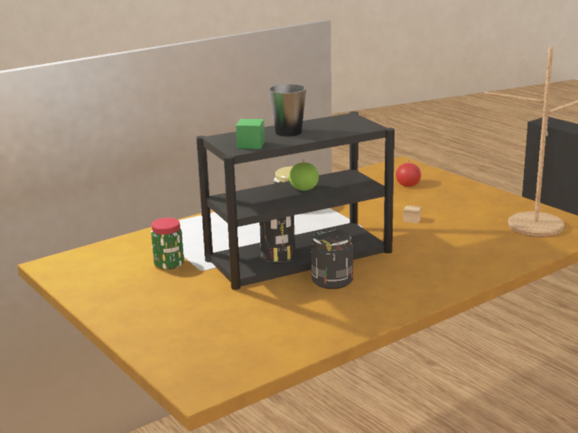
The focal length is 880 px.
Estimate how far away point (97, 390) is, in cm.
256.8
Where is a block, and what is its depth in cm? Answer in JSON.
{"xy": [412, 214], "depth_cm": 208.9}
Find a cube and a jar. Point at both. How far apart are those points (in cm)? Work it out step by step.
Cube: at (250, 133), depth ≈ 172.5 cm
Jar: at (167, 244), depth ≈ 186.3 cm
Gap across the image ≈ 28.4 cm
Depth gap = 186.3 - 172.5 = 13.8 cm
Total distance = √(gap across the image² + depth gap²) = √(28.4² + 13.8²) = 31.6 cm
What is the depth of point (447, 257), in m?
1.911
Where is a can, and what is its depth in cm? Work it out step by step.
Position in the image: (277, 240)
Edges: (260, 240), (295, 239)
Apparent span = √((295 - 260)² + (240 - 239)²) = 35 px
Real span ≈ 7.2 cm
Depth = focal length × real span / apparent span = 880 × 7.2 / 35 = 181.0 cm
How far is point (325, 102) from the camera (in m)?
2.772
